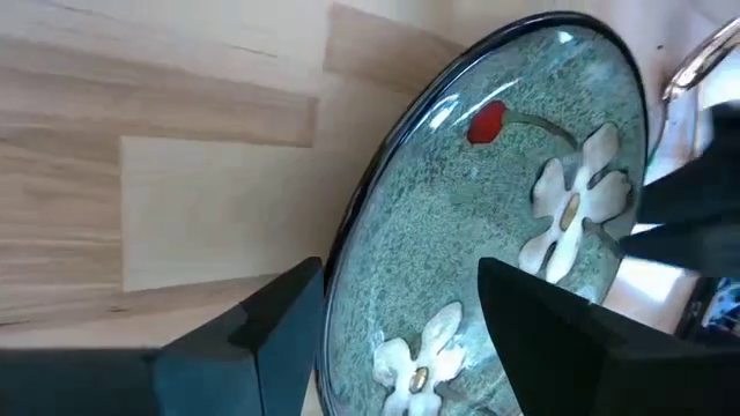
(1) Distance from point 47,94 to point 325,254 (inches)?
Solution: 3.4
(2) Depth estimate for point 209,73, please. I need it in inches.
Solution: 3.7
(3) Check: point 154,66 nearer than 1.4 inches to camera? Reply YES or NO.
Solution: NO
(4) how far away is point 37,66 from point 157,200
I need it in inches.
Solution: 1.4
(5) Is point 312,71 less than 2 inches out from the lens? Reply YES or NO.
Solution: NO
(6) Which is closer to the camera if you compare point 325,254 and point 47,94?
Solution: point 47,94
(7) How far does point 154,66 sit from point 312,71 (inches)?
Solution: 1.6
